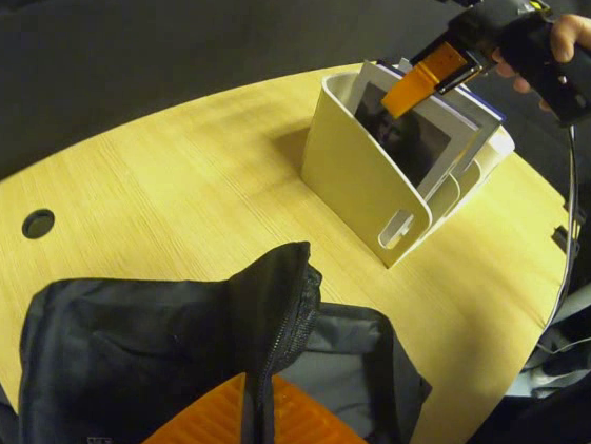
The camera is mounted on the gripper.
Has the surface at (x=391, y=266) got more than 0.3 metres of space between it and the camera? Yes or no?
Yes

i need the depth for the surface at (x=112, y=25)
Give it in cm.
Its depth is about 35.4 centimetres.

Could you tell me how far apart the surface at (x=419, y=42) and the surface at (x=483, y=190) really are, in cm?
It's about 50.0 centimetres.

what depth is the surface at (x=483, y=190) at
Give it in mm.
Estimated at 673 millimetres.

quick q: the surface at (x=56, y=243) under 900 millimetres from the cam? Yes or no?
Yes

